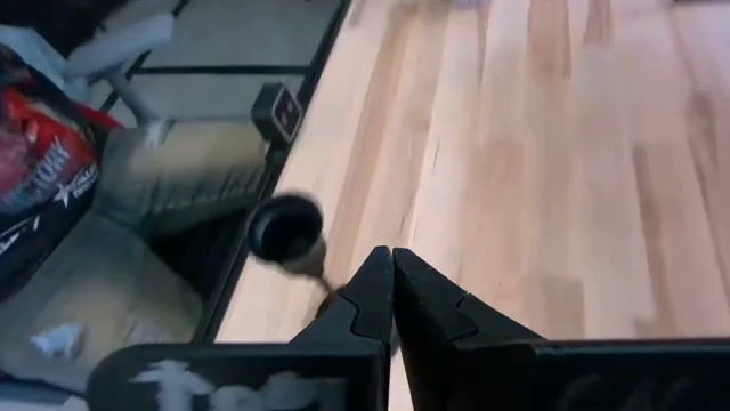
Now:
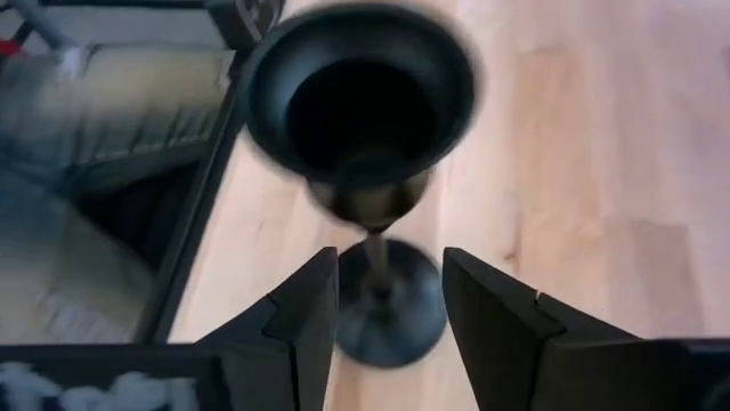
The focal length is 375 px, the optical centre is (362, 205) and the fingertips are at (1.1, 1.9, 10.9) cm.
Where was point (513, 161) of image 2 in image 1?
[460, 229]
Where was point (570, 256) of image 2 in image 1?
[494, 302]
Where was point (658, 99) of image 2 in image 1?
[576, 185]
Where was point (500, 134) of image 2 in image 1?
[452, 207]
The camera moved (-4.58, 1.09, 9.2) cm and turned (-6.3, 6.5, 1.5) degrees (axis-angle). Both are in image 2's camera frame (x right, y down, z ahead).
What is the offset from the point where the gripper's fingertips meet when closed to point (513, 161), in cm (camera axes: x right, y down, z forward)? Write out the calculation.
Same point in image 1: (460, 229)
Lens distortion: small
Corrected for the turn = (460, 229) rotated by (6.3, -6.5, -1.5) degrees = (416, 186)
Shift in x = 416 - 513 = -97 px
Pixels from centre = 416 - 362 = 54 px
Depth = (focal length × move right - pixels from centre × move ahead) / shift = (375 × (-4.58) - 54 × 9.2) / (-97) = (-1717.5 - 496.8) / (-97) = -2214.3 / (-97) = 22.8 cm
Right of the camera = (x - centre x) × depth / focal length = (513 - 362) × 22.8 / 375 = 9.2 cm
Down from the camera = (y - centre y) × depth / focal length = (161 - 205) × 22.8 / 375 = -2.7 cm
Offset = (right, down, depth) - fingertips = (9.2, -2.7, 22.8) - (1.1, 1.9, 10.9) = (8.1, -4.6, 11.9) cm
Would closing now pinch that exact spot? no
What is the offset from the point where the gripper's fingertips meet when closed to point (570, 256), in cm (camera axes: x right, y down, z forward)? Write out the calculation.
Same point in image 1: (494, 302)
Lens distortion: small
Corrected for the turn = (494, 302) rotated by (6.3, -6.5, -1.5) degrees = (447, 254)
Shift in x = 447 - 570 = -123 px
Pixels from centre = 447 - 362 = 85 px
Depth = (focal length × move right - pixels from centre × move ahead) / shift = (375 × (-4.58) - 85 × 9.2) / (-123) = (-1717.5 - 782) / (-123) = -2499.5 / (-123) = 20.3 cm
Right of the camera = (x - centre x) × depth / focal length = (570 - 362) × 20.3 / 375 = 11.3 cm
Down from the camera = (y - centre y) × depth / focal length = (256 - 205) × 20.3 / 375 = 2.8 cm
Offset = (right, down, depth) - fingertips = (11.3, 2.8, 20.3) - (1.1, 1.9, 10.9) = (10.2, 0.9, 9.4) cm
Would closing now pinch that exact spot? no
